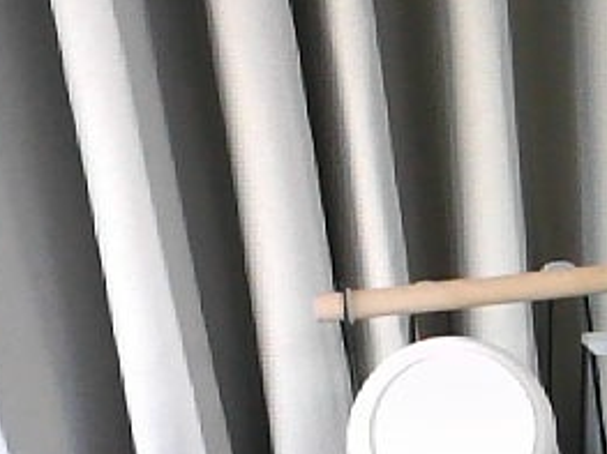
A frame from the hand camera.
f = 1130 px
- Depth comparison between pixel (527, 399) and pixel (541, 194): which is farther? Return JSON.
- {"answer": "pixel (541, 194)"}
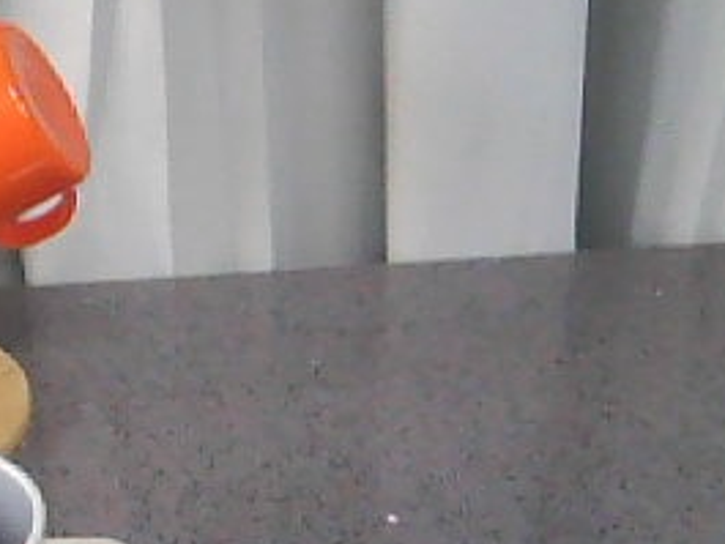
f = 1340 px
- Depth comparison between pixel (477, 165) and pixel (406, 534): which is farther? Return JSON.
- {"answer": "pixel (477, 165)"}
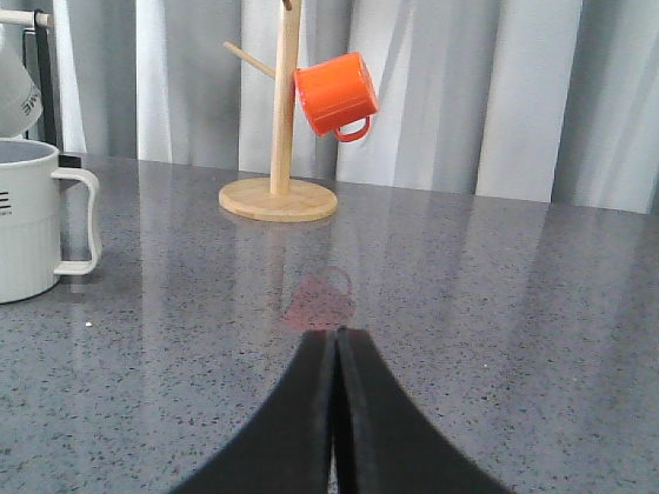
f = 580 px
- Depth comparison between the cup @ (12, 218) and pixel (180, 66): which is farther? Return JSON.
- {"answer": "pixel (180, 66)"}
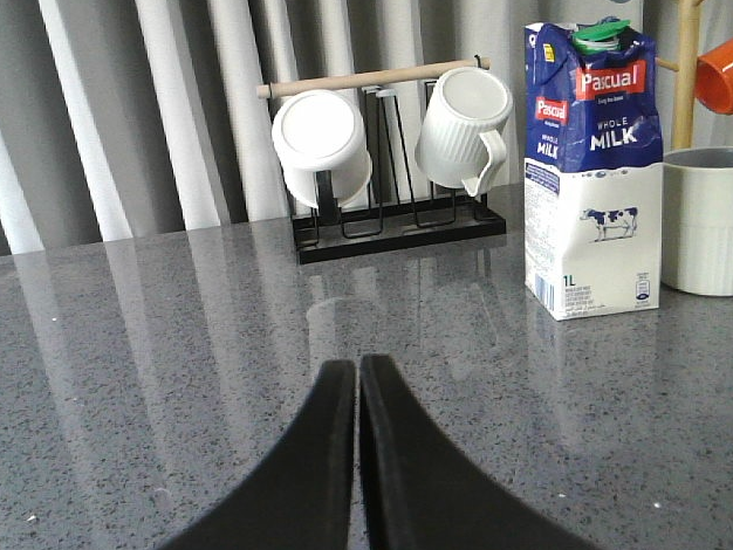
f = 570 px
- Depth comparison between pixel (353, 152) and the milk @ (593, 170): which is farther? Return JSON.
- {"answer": "pixel (353, 152)"}
